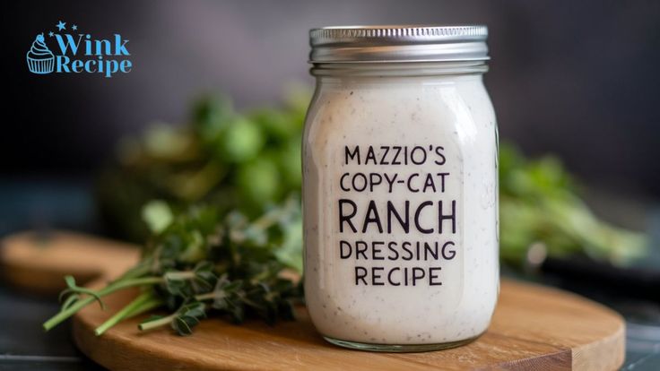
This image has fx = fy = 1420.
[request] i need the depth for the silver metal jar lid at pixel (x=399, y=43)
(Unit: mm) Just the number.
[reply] 566
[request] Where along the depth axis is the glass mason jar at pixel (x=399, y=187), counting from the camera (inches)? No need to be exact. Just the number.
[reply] 22
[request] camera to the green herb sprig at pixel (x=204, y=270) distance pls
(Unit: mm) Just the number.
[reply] 617
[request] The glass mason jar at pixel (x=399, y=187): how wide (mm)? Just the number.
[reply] 77
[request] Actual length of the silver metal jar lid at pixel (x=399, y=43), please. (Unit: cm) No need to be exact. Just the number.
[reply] 7
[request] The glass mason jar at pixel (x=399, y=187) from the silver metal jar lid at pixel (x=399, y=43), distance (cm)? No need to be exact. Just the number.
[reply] 6
